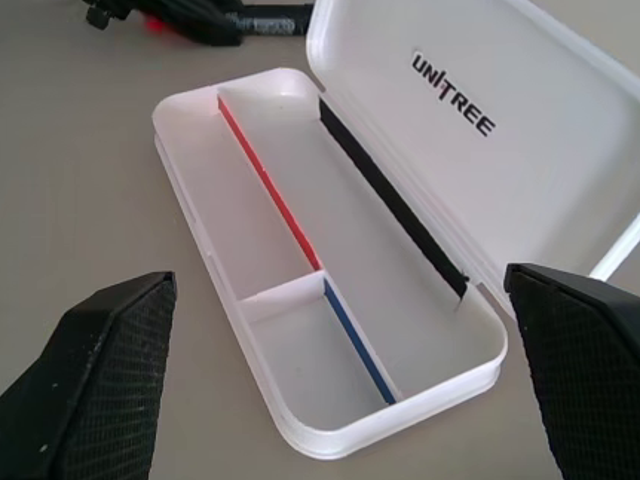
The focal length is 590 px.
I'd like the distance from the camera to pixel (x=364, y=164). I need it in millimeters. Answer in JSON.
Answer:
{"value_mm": 285}
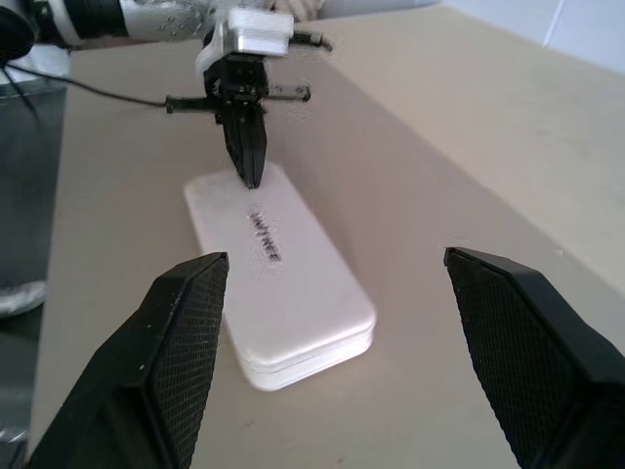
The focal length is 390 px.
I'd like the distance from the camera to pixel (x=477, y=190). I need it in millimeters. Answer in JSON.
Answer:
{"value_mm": 370}
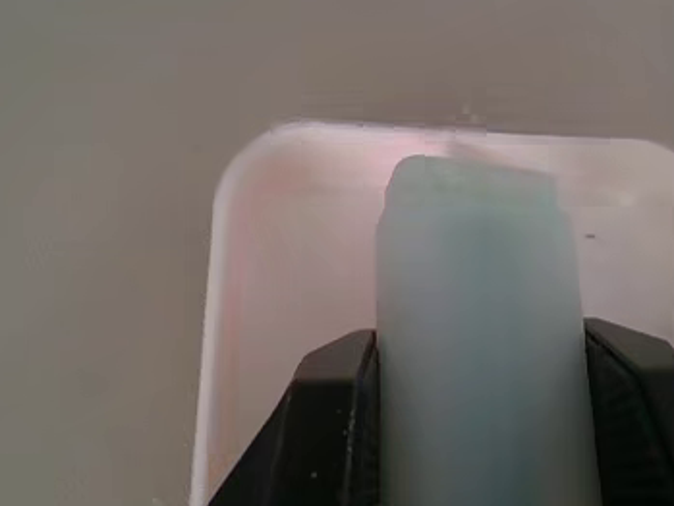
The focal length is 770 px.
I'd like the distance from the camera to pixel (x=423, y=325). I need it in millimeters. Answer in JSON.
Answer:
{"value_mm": 87}
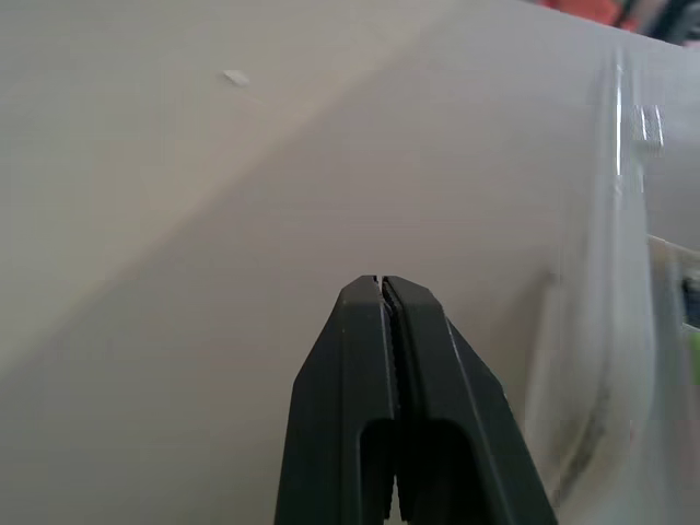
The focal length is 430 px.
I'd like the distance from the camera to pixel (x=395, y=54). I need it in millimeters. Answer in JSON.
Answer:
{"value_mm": 345}
